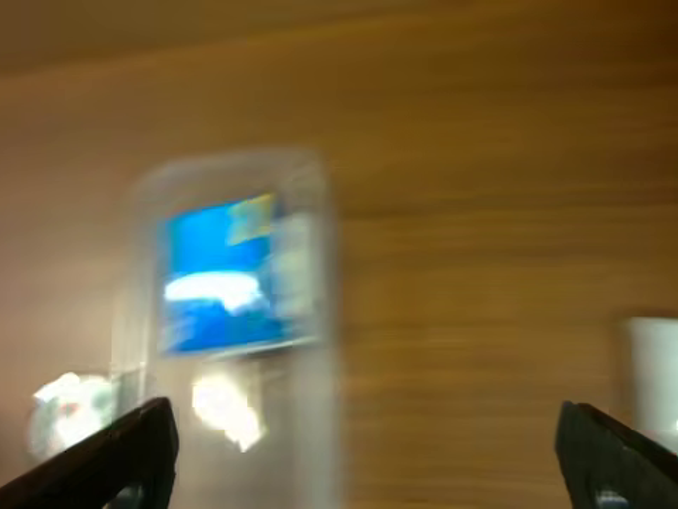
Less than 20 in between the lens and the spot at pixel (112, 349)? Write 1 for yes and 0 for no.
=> 1
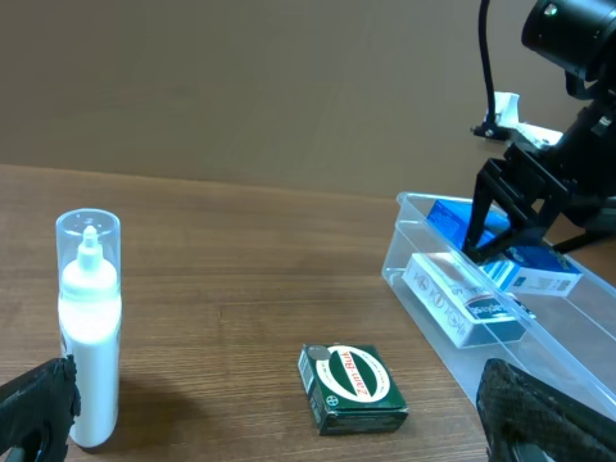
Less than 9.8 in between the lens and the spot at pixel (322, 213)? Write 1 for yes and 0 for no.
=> 0
